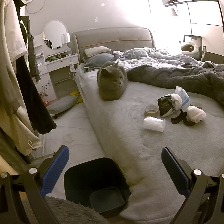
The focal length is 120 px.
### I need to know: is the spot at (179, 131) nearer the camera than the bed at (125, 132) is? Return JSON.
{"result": true}

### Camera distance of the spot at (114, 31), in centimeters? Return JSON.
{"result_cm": 168.8}

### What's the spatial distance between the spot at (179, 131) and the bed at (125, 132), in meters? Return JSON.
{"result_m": 0.168}

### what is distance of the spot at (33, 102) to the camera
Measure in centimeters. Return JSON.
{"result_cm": 54.4}

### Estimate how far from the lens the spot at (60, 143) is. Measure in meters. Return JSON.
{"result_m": 0.945}

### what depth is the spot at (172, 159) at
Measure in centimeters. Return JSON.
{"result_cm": 8.1}

